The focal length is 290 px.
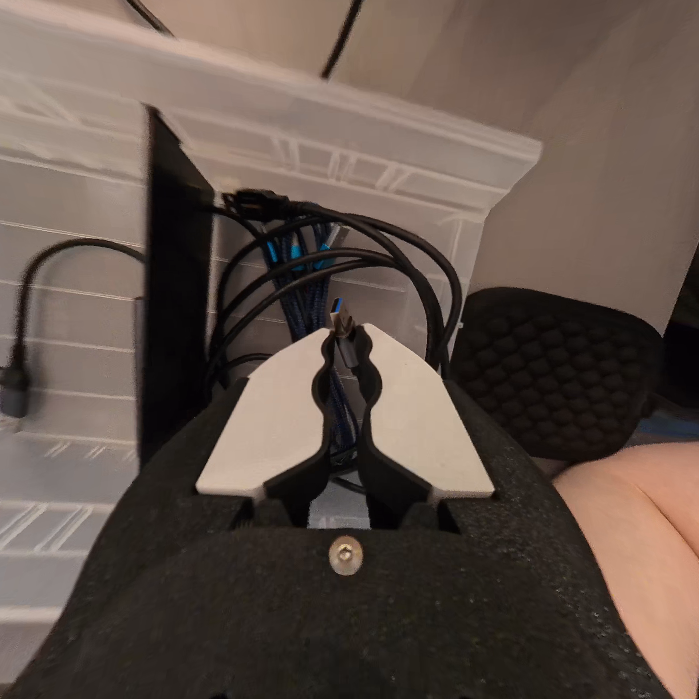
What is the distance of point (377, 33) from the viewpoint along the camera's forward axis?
170 mm

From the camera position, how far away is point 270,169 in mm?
139

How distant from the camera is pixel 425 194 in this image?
0.452ft

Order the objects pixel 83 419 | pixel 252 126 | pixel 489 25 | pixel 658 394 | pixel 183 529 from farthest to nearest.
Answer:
pixel 658 394, pixel 83 419, pixel 489 25, pixel 252 126, pixel 183 529

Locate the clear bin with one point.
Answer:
[340,125]

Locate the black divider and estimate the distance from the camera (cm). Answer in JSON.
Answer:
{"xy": [174, 303], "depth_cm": 14.3}

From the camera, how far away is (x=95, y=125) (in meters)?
0.122

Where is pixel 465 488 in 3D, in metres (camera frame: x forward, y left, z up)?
(0.064, -0.025, -0.030)

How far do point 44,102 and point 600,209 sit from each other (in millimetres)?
312

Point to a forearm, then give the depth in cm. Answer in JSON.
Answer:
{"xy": [635, 548], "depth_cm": 18.8}

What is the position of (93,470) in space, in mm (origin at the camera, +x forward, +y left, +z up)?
(192, 167, -79)

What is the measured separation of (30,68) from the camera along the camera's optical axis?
0.304 ft

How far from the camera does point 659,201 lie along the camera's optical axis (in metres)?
0.214

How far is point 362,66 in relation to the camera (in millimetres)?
174

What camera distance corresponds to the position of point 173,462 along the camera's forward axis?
0.068m

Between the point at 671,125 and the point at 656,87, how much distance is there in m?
0.027

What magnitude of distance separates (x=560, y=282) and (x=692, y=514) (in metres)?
0.177

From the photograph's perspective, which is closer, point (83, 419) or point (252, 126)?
point (252, 126)

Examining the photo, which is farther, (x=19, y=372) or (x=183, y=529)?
(x=19, y=372)

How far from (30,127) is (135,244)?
62 millimetres
